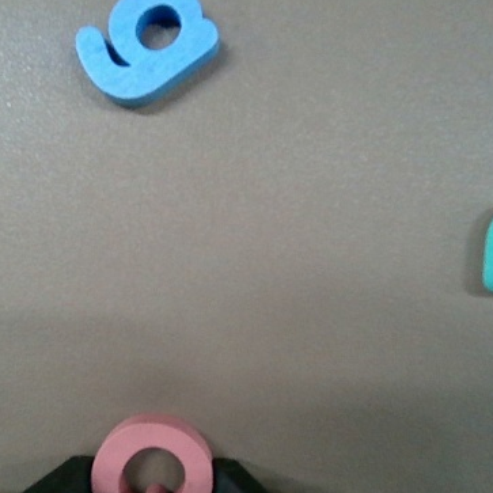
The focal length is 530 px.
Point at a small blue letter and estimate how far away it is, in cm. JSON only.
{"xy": [135, 74], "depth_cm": 13.0}
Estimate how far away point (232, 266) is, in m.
0.141
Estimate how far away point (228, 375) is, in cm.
14.4
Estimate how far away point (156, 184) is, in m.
0.140
